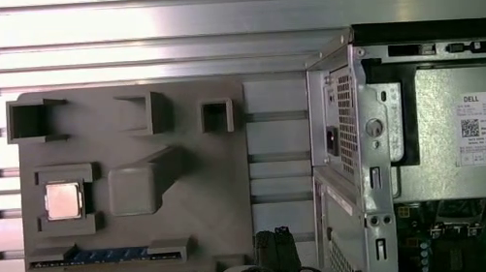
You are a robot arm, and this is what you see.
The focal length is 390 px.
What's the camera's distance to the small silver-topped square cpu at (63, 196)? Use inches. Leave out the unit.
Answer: 13.9
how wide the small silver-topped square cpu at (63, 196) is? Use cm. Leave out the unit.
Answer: 3.4
